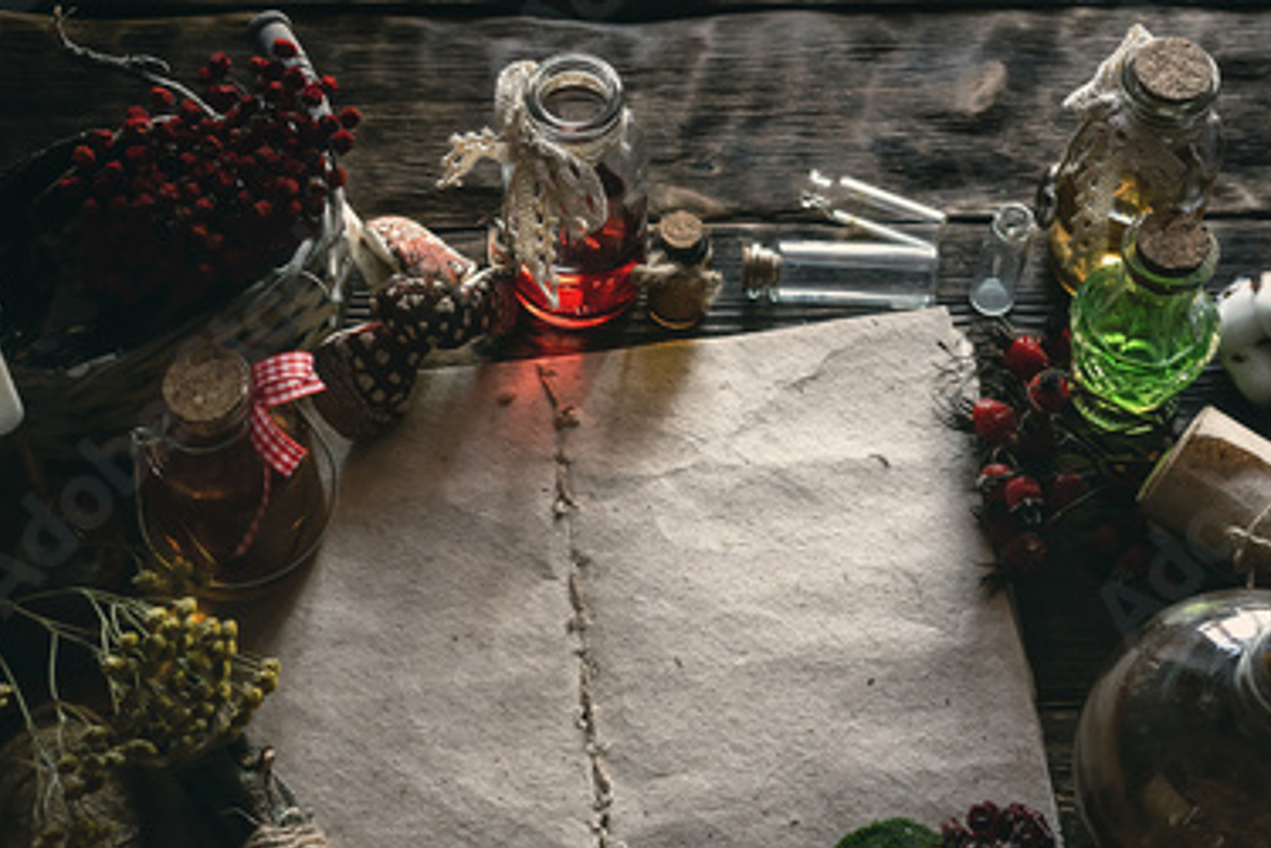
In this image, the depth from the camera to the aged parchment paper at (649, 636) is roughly 102.3 cm.
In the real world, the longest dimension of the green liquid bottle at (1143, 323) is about 9.4 cm.
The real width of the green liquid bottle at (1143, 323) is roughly 6.2 cm.
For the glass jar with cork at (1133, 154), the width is 6.9 cm.
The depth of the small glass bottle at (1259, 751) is 88.6 cm.
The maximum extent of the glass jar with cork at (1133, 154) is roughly 11.2 cm.
